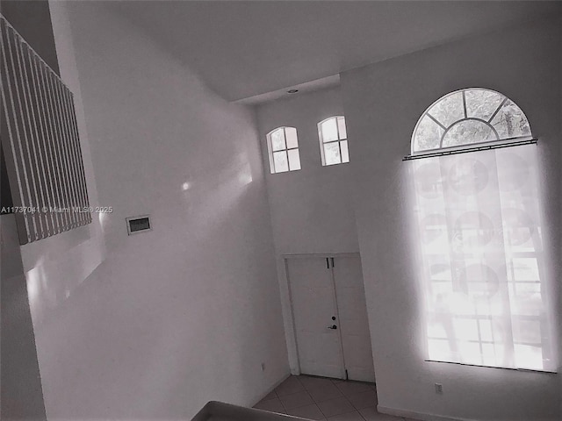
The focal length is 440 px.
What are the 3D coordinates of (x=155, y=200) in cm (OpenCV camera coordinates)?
(-136, -11, 477)

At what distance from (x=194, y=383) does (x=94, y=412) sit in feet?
4.45

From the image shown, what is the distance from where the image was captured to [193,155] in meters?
5.34

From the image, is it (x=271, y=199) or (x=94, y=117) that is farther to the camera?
(x=271, y=199)

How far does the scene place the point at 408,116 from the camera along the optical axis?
4906 mm

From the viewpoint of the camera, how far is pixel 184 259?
507 cm

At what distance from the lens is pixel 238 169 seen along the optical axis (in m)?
6.12

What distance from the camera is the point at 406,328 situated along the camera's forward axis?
519cm

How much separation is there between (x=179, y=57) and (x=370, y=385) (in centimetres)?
508

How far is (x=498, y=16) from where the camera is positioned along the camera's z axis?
416 centimetres

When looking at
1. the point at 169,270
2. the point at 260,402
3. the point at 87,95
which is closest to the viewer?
the point at 87,95

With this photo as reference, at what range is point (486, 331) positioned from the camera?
477 centimetres

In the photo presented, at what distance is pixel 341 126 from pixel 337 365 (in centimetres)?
353

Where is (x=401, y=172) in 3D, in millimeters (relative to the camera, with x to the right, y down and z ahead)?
(1377, -436, 4996)

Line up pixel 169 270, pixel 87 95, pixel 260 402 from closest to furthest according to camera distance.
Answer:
pixel 87 95 < pixel 169 270 < pixel 260 402

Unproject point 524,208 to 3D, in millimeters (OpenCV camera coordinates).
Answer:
(2459, -22, 4422)

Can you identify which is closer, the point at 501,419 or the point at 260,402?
the point at 501,419

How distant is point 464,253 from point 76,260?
12.8 ft

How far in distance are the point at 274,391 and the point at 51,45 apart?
17.2 ft

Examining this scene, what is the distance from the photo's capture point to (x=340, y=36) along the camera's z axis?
15.0 ft

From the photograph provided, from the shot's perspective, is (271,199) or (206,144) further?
(271,199)

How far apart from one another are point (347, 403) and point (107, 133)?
4.47 metres

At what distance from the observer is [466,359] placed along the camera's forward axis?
4.89m
